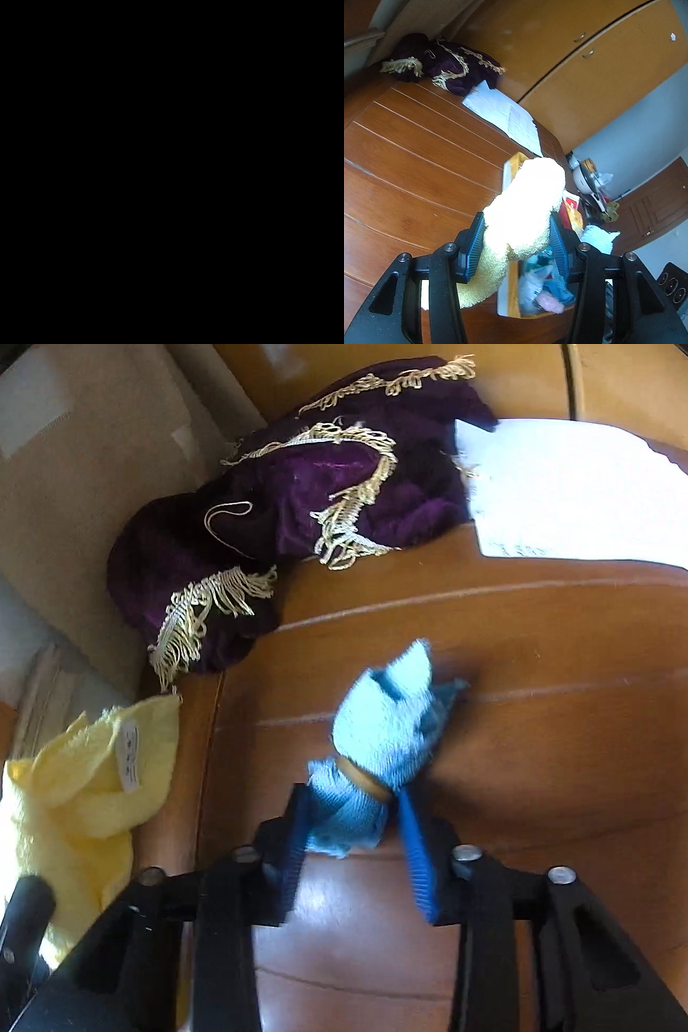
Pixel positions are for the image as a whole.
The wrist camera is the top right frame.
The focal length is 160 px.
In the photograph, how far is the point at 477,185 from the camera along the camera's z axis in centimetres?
27.1

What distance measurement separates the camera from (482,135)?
363 millimetres

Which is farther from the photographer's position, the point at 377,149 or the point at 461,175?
the point at 461,175

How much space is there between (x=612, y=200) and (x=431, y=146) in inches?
105.65

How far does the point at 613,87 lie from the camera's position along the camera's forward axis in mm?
584

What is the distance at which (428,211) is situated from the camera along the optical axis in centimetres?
18.5

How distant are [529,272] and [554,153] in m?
0.511

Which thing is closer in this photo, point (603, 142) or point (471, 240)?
point (471, 240)

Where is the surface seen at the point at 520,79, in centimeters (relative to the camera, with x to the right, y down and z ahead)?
(1.7, -37.6, 59.0)

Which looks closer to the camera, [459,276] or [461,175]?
[459,276]

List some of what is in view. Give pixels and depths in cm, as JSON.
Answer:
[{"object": "yellow towel", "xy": [525, 209], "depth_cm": 10.8}]

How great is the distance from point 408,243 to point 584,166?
1.396 m

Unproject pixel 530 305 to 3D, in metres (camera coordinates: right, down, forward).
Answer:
(0.020, 0.187, 0.170)

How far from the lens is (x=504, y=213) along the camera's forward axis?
0.109m

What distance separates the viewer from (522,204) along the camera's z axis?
110mm

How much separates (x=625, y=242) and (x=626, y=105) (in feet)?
7.941

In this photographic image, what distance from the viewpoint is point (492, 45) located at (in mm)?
467

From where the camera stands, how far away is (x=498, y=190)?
0.301 m
